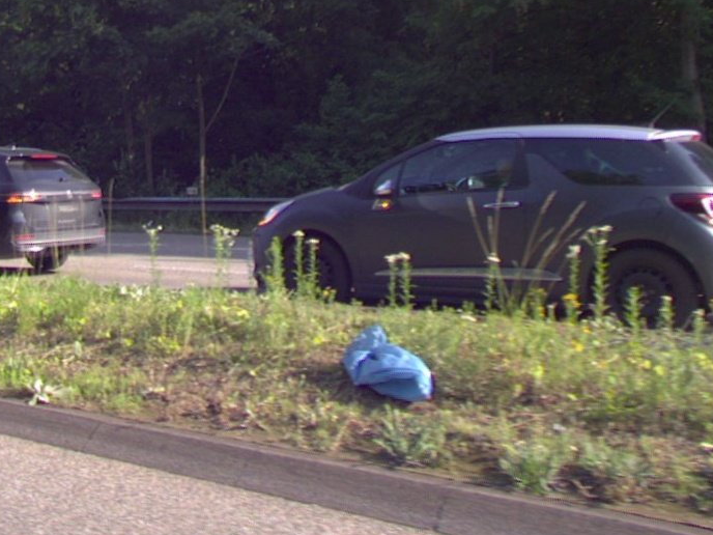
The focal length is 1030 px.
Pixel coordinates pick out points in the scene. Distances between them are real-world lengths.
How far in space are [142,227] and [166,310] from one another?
0.73 metres

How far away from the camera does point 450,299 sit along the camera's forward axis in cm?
817

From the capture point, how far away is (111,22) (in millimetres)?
24256

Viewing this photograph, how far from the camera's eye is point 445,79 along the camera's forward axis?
24.4 m

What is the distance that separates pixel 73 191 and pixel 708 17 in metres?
13.6

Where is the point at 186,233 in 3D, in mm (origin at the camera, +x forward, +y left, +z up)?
(21567, 3531, 649)

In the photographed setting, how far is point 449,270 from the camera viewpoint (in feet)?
26.7

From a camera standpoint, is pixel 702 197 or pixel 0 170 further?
pixel 0 170

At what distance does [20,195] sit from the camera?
10.4 metres

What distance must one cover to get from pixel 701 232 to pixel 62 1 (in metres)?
19.5

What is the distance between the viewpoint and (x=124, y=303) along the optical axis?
770cm

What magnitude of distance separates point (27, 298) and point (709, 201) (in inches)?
190

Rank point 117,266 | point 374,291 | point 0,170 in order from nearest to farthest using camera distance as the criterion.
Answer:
point 374,291 < point 0,170 < point 117,266

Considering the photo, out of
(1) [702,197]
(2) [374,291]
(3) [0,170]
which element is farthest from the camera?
(3) [0,170]

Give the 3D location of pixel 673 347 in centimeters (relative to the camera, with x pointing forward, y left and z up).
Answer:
(642, -167, -41)

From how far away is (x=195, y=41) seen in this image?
23545mm

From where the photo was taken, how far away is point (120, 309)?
7.39 meters

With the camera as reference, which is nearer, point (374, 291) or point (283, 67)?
point (374, 291)

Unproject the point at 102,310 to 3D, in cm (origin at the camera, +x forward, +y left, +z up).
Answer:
(765, 189, -33)

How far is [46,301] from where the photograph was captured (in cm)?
746

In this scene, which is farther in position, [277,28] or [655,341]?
[277,28]

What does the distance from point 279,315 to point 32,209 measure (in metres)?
4.61

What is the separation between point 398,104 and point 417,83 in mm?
907
